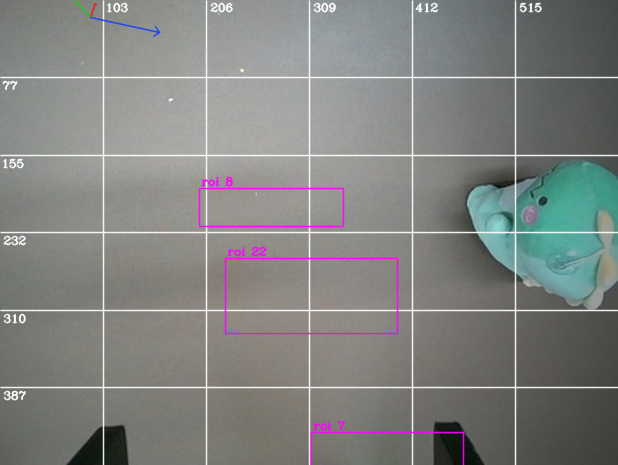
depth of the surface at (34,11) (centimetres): 54
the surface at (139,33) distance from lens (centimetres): 55
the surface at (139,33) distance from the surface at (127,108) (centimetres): 8
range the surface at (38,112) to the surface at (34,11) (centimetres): 10
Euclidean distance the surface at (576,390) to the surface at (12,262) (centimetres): 72
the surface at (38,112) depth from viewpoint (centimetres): 57
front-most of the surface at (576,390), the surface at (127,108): surface at (127,108)
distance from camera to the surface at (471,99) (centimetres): 57
